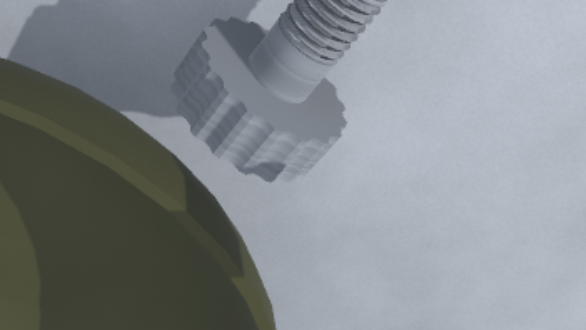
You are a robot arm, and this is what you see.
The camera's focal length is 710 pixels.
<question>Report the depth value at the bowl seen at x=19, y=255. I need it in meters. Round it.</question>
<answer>0.22 m</answer>
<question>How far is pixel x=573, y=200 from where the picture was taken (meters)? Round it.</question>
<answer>0.19 m</answer>
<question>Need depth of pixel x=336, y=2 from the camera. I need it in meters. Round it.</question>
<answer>0.14 m</answer>
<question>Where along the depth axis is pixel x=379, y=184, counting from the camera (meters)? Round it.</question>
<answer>0.20 m</answer>
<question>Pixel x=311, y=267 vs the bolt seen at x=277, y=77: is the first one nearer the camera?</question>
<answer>no</answer>
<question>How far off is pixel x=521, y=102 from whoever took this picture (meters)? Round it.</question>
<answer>0.18 m</answer>
